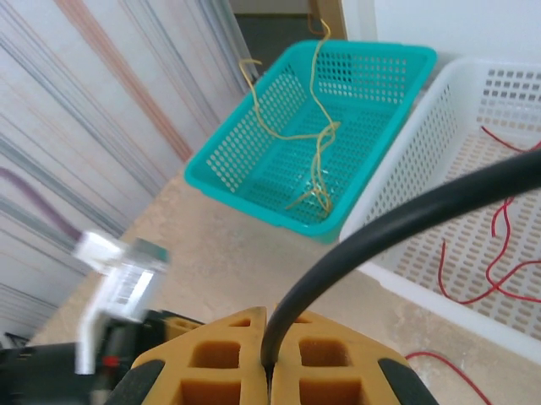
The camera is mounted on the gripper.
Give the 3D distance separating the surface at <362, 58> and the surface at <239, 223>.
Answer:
It comes to 34 cm.
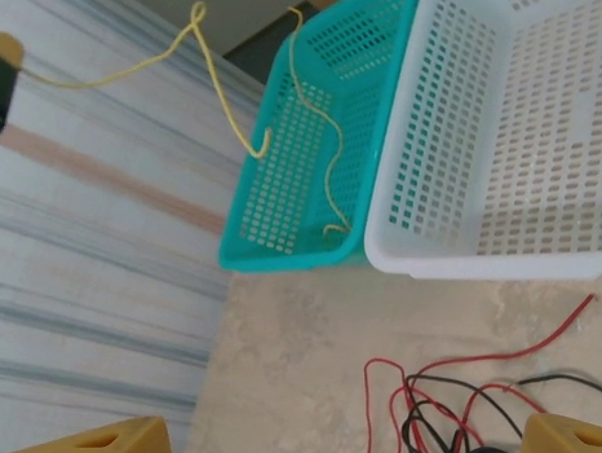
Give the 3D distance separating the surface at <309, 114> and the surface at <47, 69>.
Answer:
It comes to 38 cm.
